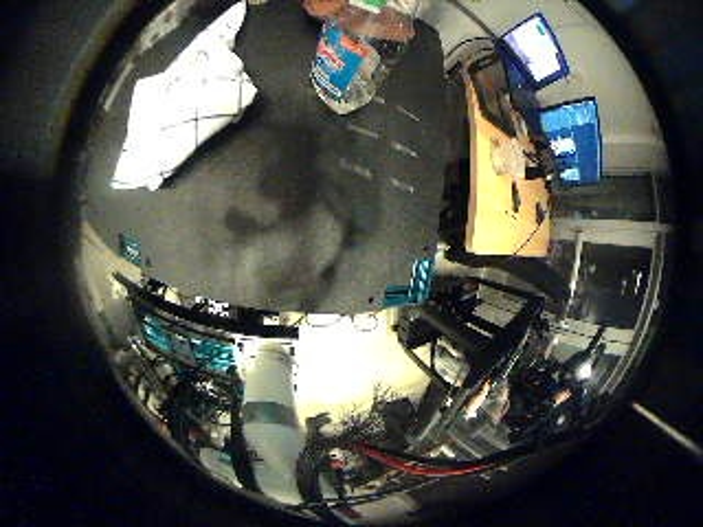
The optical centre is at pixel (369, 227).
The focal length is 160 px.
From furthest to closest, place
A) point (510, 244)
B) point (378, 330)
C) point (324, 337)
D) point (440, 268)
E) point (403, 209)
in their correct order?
point (440, 268)
point (378, 330)
point (324, 337)
point (510, 244)
point (403, 209)

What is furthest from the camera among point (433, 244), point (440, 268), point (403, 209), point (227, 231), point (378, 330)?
point (440, 268)

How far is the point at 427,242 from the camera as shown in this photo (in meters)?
0.290

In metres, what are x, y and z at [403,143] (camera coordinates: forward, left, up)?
(0.262, -0.047, 0.135)

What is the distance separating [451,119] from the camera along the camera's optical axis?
0.712m

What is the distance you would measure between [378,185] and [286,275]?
0.598 ft

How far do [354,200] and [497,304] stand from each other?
8.305ft

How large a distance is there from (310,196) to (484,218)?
16.69 inches

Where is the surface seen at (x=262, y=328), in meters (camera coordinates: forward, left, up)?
(0.268, 0.240, -0.223)

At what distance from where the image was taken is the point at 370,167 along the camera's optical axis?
0.240m

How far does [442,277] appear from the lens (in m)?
1.431

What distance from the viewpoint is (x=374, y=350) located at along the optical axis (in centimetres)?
121.3

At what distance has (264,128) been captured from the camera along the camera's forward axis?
17.4 cm

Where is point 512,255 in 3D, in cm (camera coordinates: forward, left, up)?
(53.9, -55.6, -13.1)

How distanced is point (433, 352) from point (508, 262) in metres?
0.843

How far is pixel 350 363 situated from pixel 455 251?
125.2 centimetres

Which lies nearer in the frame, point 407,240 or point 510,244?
point 407,240

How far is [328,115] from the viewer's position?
0.687 ft

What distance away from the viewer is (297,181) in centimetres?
19.8

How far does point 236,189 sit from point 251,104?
4.92 inches

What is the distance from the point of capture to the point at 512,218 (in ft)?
1.618

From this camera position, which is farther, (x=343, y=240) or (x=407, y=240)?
(x=407, y=240)
